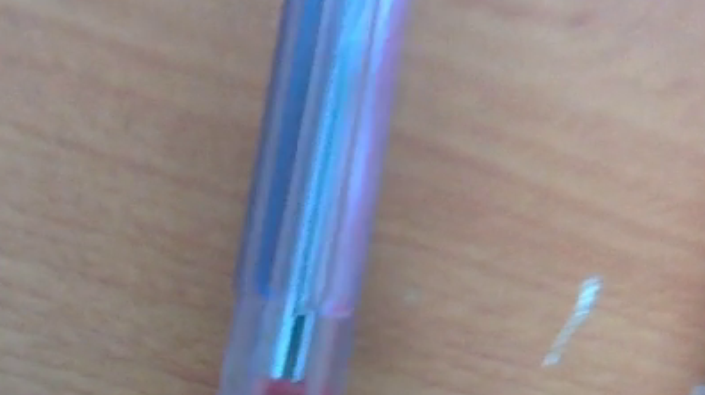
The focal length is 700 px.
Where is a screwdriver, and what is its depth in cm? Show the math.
Pixel: (317, 214)
Edge pixels: (238, 261), (360, 280)
Size in pixels = sqrt((360 - 238)^2 + (280 - 261)^2) = 123 px
Real size ≈ 2.1 cm
Depth = focal length * real size / size in pixels = 700 * 2.1 / 123 = 12.0 cm
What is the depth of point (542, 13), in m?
0.133
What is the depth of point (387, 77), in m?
0.117
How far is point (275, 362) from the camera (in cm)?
11.3
